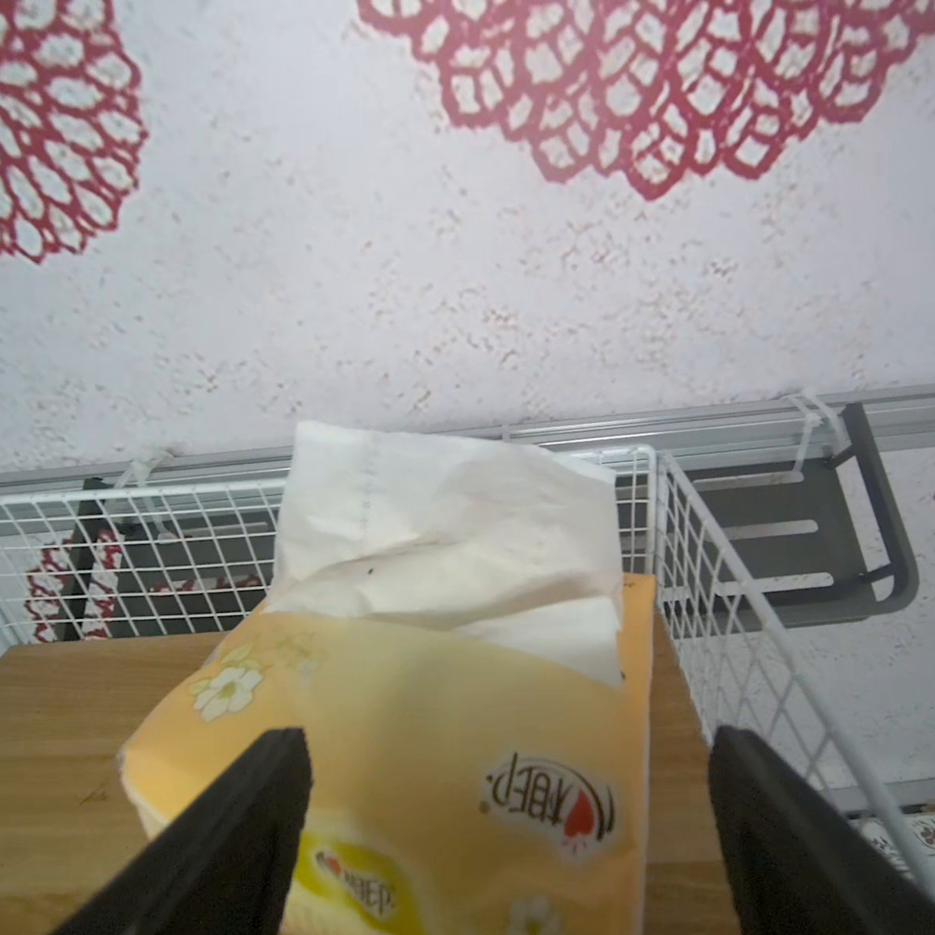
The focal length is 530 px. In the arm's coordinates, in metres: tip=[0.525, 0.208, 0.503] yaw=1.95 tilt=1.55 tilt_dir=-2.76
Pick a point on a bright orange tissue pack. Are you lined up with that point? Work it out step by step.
Bright orange tissue pack: pixel (479, 758)
Where the gripper would land if lowered straight down: (519, 834)
Gap right in the picture ≈ -0.009 m
Gap up in the picture ≈ 0.013 m
Picture right, in the arm's axes = (cos(yaw), sin(yaw)) = (cos(1.95), sin(1.95)) = (-0.370, 0.929)
Picture up, in the arm's axes = (-sin(yaw), cos(yaw)) = (-0.929, -0.370)
Move = gap right * picture right + gap up * picture up = -0.009 * (-0.370, 0.929) + 0.013 * (-0.929, -0.370) = (-0.009, -0.013) m
Goal = tip + move = (0.525, 0.208) + (-0.009, -0.013) = (0.516, 0.195) m
Distance to move = sqrt((-0.009)^2 + (-0.013)^2) = 0.016 m
Lined up (within 0.02 m)? 0.016 < 0.02, so yes
